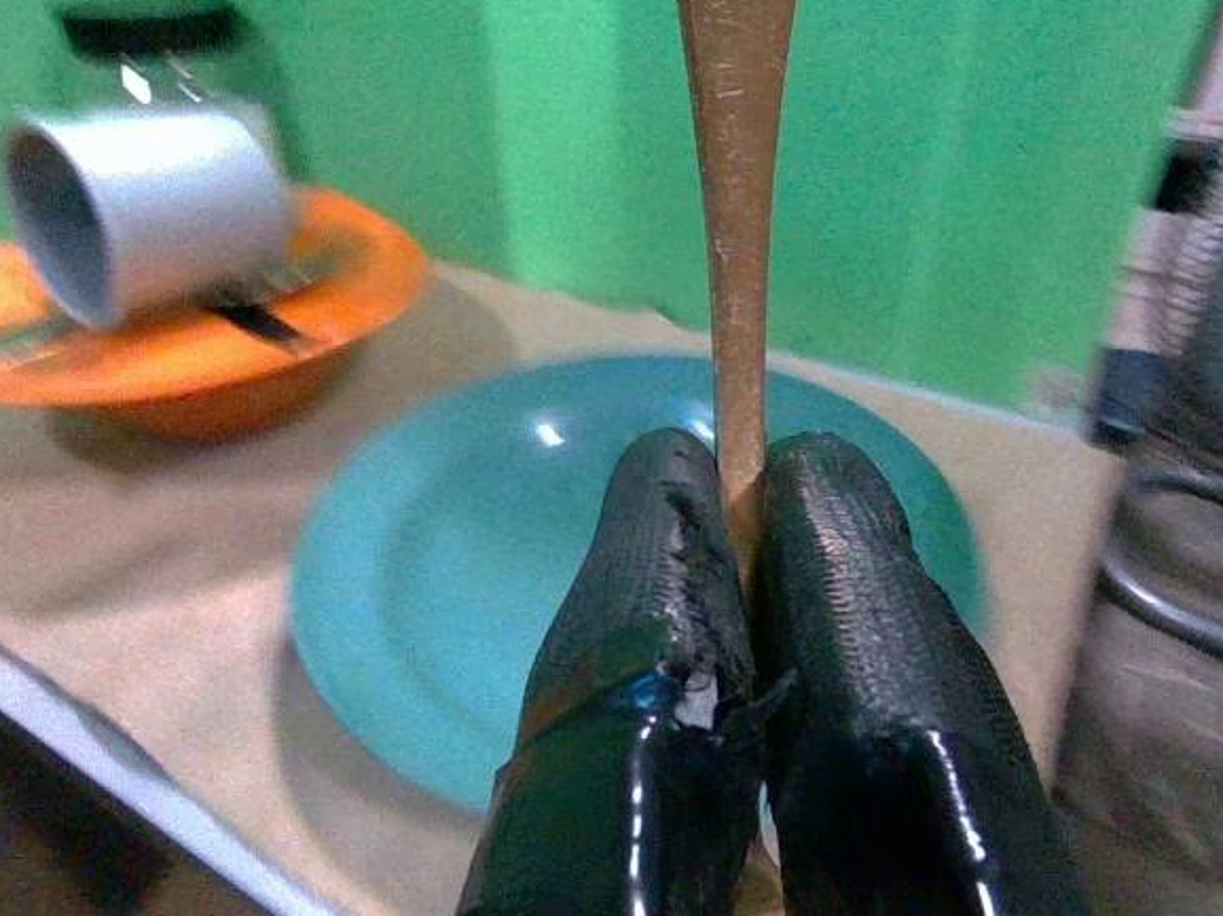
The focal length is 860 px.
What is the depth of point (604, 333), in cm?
44.5
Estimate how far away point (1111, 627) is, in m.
0.55
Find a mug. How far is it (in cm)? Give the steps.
Pixel: (142, 208)
Opposite edges: (21, 241), (264, 145)
Size in pixels = √((264 - 21)² + (241 - 145)²) = 261 px
Actual size ≈ 10.1 cm
Depth = focal length · actual size / size in pixels = 860 · 10.1 / 261 = 33.3 cm
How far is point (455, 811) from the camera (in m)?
0.22
